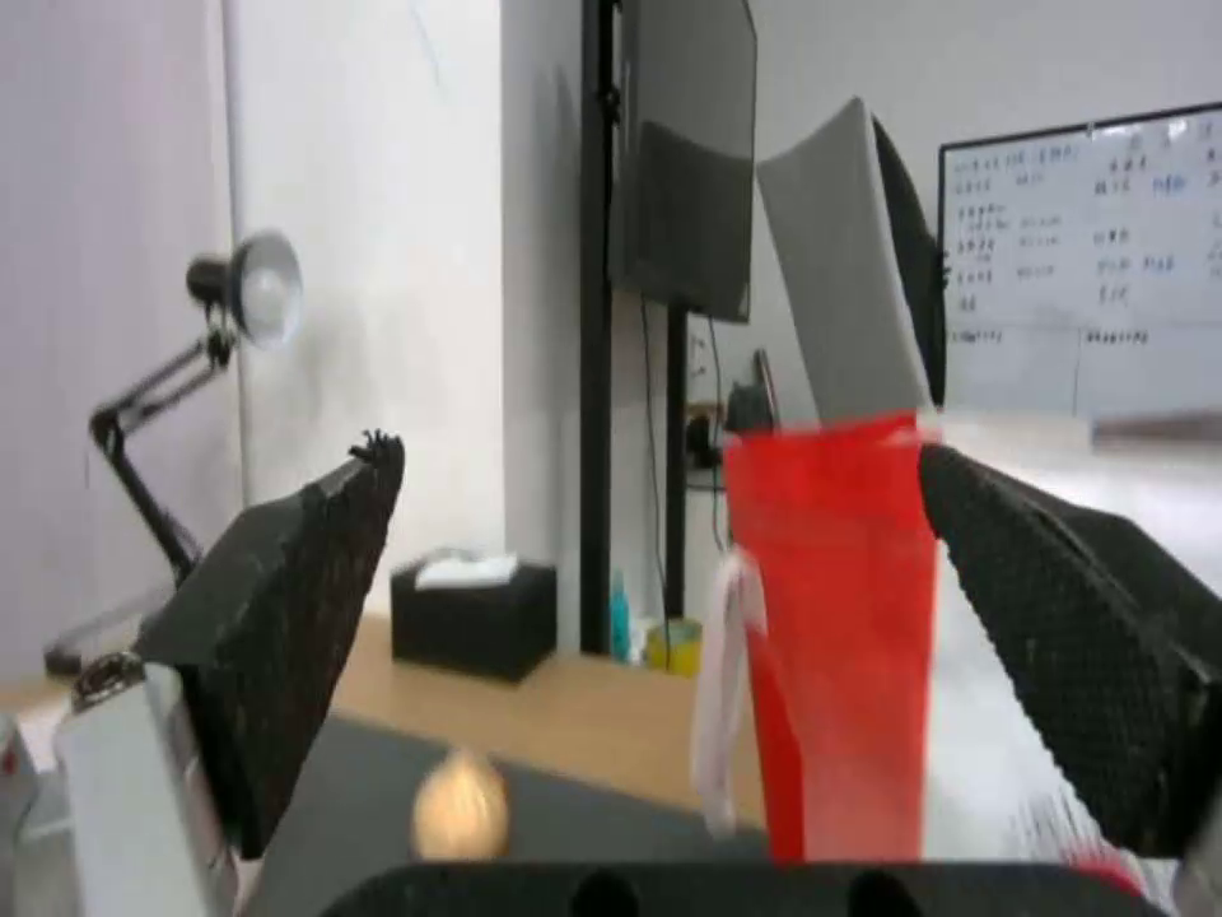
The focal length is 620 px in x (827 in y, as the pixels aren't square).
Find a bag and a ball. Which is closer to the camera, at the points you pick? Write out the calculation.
Bag: at (828, 624), depth ≈ 23.6 cm
Ball: at (462, 804), depth ≈ 48.9 cm
Compare the depths: 23.6 < 48.9
Answer: bag
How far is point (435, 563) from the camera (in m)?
0.862
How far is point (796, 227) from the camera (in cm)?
172.0
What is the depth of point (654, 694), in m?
0.777
